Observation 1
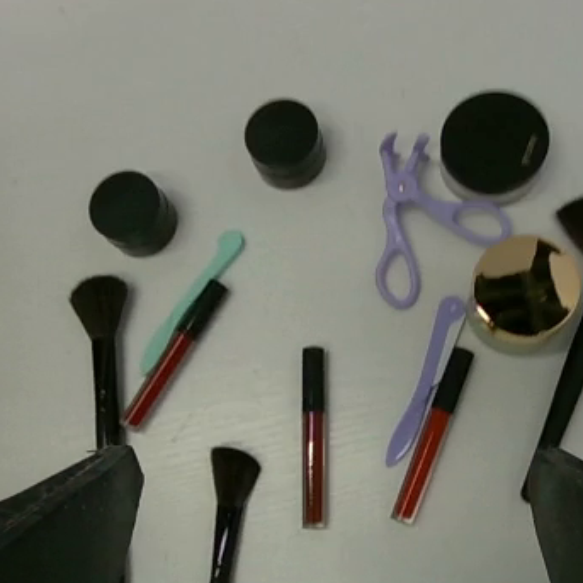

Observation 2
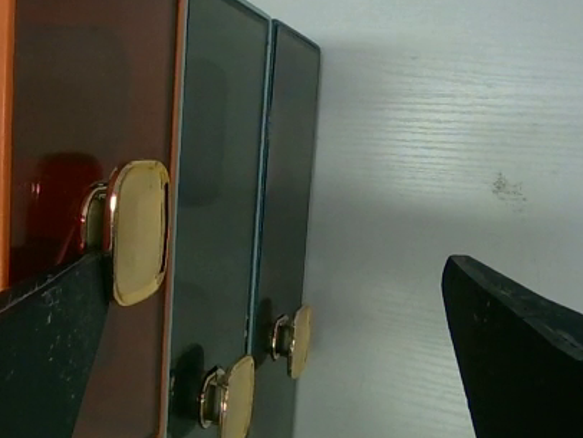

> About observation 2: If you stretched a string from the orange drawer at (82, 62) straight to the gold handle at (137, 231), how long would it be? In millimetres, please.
46
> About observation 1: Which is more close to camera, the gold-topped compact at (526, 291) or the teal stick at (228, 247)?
gold-topped compact
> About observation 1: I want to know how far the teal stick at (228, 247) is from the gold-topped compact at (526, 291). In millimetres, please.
182
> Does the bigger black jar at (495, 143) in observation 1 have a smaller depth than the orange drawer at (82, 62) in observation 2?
no
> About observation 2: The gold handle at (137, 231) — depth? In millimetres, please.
150
